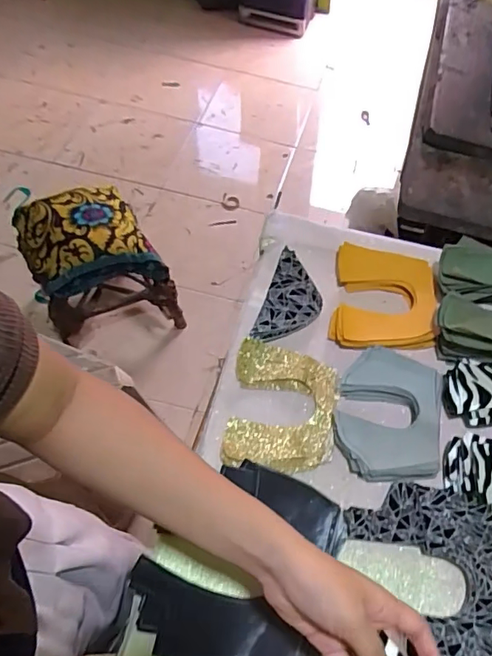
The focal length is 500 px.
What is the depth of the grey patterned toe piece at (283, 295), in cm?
66.0
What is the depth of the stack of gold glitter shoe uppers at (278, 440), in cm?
59.5
